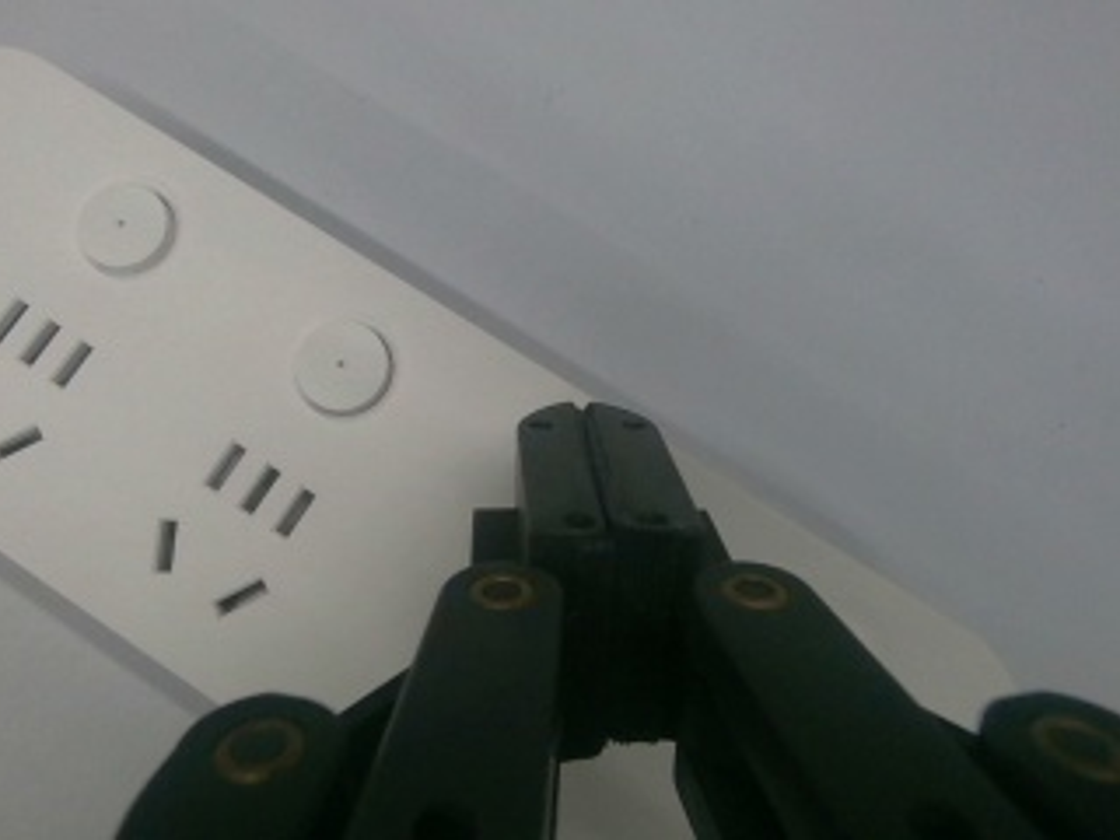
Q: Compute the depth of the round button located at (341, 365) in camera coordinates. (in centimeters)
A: 11.5
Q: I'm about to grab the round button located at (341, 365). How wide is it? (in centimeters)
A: 1.5
